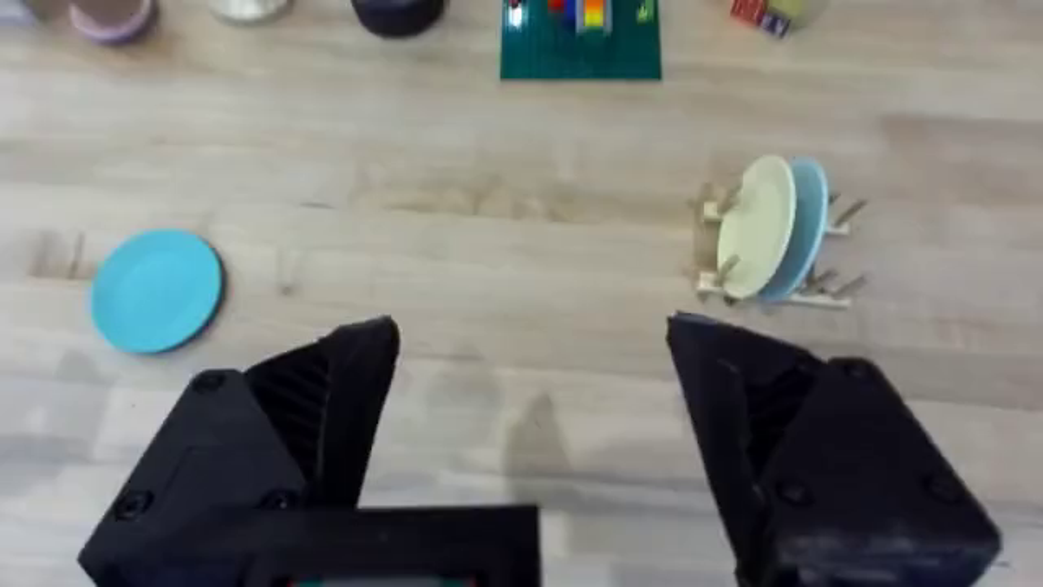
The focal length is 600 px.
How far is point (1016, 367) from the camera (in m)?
0.503
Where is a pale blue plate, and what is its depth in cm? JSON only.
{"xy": [157, 286], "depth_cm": 53.2}
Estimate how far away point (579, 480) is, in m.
0.484
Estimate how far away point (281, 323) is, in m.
0.525
